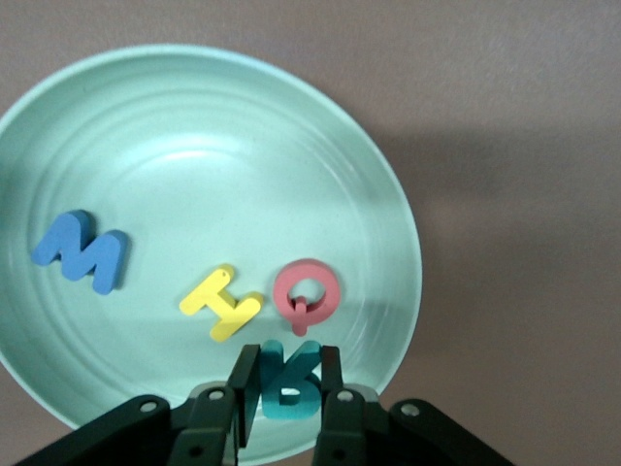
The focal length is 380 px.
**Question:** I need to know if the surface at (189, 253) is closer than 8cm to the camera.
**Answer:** no

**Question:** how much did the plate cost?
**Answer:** Can't tell the price from a photo.

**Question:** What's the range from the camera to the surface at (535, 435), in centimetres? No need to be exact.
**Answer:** about 22cm

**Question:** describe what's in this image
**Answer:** A black gripper holds a teal letter over a light green plate that has a blue M, a yellow letter and a pinkish-red Q on it.

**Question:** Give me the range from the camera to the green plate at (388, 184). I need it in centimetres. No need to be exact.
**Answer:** about 15cm

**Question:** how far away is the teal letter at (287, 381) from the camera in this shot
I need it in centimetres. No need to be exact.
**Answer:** about 15cm

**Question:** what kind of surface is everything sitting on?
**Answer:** a plain brownish-grey surface

